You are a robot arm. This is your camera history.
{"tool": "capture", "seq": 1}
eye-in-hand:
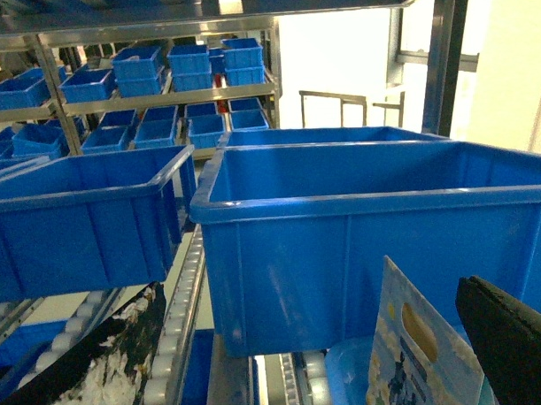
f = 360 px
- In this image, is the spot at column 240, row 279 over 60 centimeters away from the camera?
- Nope
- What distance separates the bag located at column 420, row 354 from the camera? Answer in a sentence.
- The distance between the camera and the bag located at column 420, row 354 comes out to 21.1 centimeters.
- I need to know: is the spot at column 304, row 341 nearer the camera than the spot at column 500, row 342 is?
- Nope
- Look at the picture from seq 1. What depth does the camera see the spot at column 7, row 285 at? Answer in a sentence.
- The distance between the lens and the spot at column 7, row 285 is 55.4 centimeters.
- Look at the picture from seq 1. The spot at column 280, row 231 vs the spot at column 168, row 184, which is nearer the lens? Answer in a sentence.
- In the comparison between the spot at column 280, row 231 and the spot at column 168, row 184, the closer to the camera is the spot at column 280, row 231.
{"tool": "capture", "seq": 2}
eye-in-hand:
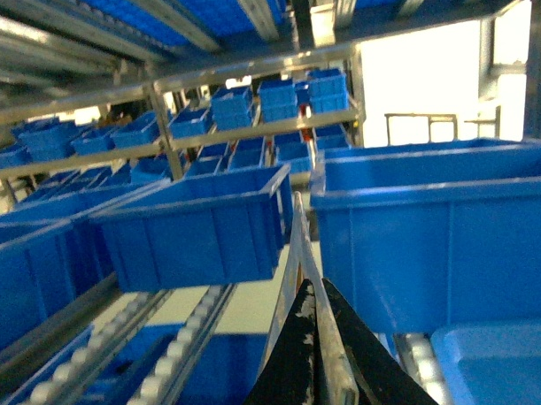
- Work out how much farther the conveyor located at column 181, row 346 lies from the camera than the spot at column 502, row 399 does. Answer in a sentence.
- Along the optical axis, the conveyor located at column 181, row 346 is offset behind the spot at column 502, row 399 by 19.6 centimeters.
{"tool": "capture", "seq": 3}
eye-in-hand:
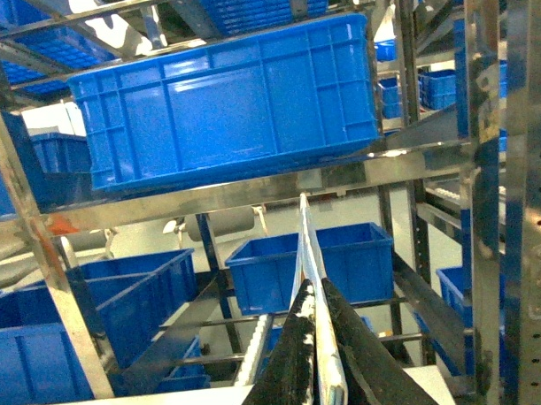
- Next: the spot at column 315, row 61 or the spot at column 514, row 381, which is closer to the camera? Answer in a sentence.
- Checking the spot at column 315, row 61 against the spot at column 514, row 381, the one with less depth is the spot at column 315, row 61.
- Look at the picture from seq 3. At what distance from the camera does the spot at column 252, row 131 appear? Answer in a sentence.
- The range from the camera to the spot at column 252, row 131 is 47.8 centimeters.
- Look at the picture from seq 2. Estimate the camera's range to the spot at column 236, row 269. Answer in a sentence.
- The z-distance from the camera to the spot at column 236, row 269 is 65.6 centimeters.
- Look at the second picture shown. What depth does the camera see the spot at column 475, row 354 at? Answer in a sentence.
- The camera is separated from the spot at column 475, row 354 by 36.0 centimeters.
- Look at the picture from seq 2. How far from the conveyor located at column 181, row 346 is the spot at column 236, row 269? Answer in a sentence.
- The real-world distance between the spot at column 236, row 269 and the conveyor located at column 181, row 346 is approximately 18.5 centimeters.
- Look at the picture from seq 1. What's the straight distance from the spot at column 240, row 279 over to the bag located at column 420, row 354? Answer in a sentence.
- Taking depth into account, the spot at column 240, row 279 and the bag located at column 420, row 354 are 16.8 centimeters apart.
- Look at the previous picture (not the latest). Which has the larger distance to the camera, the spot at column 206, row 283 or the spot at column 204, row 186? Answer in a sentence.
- Between the spot at column 206, row 283 and the spot at column 204, row 186, the one lying at greater depth is the spot at column 204, row 186.
